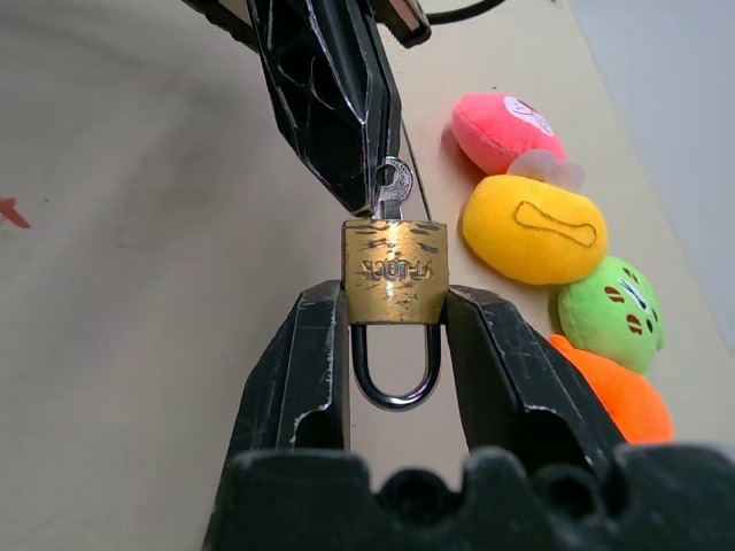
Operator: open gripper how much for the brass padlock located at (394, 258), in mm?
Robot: 27 mm
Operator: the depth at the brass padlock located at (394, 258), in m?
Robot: 0.112 m
